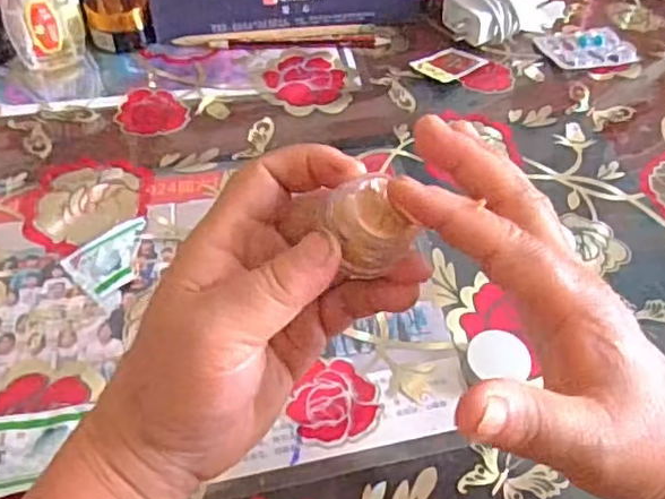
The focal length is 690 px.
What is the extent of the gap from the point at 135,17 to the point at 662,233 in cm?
40.9

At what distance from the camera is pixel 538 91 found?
513mm

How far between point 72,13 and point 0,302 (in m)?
0.226

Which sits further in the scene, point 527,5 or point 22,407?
point 527,5

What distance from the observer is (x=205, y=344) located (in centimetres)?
22.7

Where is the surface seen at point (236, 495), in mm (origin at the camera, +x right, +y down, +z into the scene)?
(-40, 109, 325)

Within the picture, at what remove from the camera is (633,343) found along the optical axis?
22.7cm

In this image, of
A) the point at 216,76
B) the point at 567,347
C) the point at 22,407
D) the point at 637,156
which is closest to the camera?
the point at 567,347

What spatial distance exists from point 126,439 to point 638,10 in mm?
570

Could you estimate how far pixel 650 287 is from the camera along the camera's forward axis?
395 mm

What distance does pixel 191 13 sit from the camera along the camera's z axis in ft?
1.738

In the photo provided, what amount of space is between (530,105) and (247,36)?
0.230 metres

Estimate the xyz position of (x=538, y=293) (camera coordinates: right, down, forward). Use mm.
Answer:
(70, 14, 224)

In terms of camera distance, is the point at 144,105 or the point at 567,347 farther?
the point at 144,105

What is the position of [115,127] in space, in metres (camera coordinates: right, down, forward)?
(-0.143, -0.084, 0.480)

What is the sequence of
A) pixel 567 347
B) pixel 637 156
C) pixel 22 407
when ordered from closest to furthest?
pixel 567 347 → pixel 22 407 → pixel 637 156

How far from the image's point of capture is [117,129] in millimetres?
478

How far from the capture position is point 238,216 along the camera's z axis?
0.254 meters

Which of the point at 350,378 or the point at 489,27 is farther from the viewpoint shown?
the point at 489,27

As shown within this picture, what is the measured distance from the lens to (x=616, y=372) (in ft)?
0.708

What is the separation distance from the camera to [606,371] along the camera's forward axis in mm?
217

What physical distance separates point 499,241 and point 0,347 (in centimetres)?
27.3

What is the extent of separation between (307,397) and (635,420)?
0.178 metres
